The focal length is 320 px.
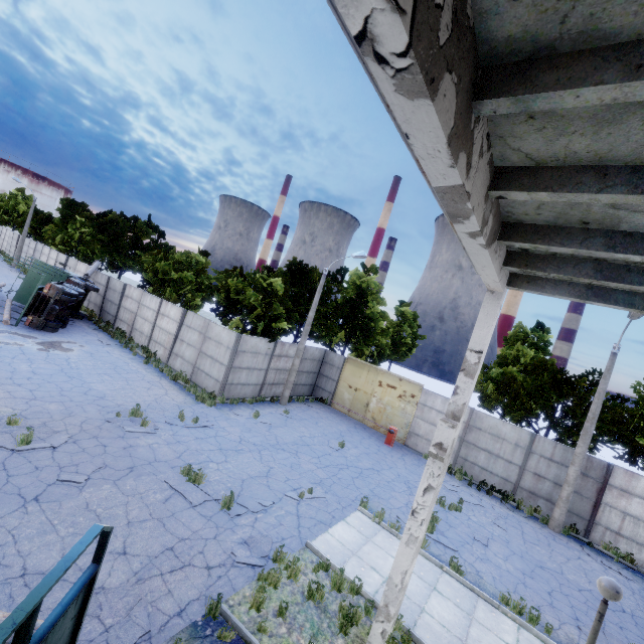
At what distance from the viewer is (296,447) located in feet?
48.1

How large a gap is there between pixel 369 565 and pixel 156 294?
21.2 meters

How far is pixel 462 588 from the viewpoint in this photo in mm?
9055

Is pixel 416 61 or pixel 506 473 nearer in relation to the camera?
pixel 416 61

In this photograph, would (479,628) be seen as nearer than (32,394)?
Yes

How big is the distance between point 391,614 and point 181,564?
4.49m

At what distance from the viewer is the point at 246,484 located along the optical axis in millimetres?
10609

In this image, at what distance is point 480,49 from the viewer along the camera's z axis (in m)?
2.47

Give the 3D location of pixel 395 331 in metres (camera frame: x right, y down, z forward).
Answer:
(8.38, 1.08, 36.47)

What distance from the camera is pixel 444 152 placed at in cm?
257

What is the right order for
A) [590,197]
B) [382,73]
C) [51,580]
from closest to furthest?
[51,580], [382,73], [590,197]

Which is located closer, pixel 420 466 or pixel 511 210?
pixel 511 210

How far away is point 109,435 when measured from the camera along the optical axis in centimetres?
1088

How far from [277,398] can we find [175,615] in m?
14.2

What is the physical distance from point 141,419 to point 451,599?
1172cm

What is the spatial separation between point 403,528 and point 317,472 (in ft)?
12.1

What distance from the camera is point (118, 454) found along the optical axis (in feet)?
32.9

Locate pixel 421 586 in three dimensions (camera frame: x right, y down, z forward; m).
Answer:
(2.65, 7.07, 8.62)

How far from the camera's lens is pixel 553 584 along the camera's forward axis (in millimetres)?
10641

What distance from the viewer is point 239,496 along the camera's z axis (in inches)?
387

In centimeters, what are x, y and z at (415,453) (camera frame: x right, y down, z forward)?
(552, 779, 1911)

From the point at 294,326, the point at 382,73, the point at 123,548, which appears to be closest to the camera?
the point at 382,73

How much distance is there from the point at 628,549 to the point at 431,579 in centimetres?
1170
